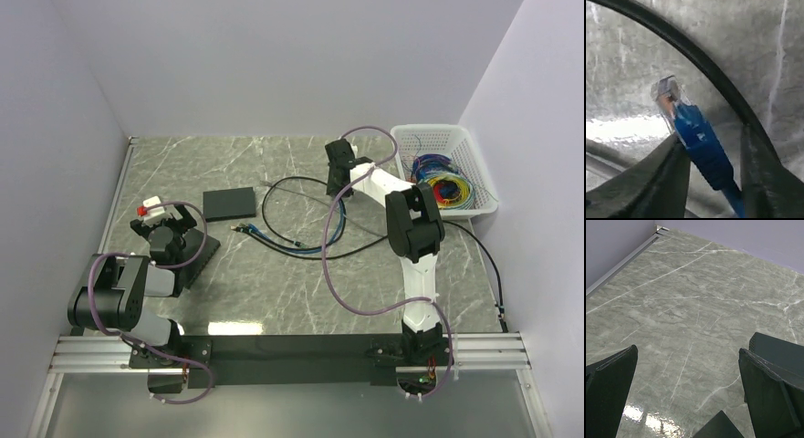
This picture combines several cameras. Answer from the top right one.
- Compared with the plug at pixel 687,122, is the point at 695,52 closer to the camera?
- No.
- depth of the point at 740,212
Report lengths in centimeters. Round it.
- 15cm.
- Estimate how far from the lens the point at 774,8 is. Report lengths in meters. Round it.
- 0.14m.
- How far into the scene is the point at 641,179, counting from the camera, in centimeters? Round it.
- 9cm.
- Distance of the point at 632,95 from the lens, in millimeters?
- 162mm.
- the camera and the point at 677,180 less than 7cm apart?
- No.
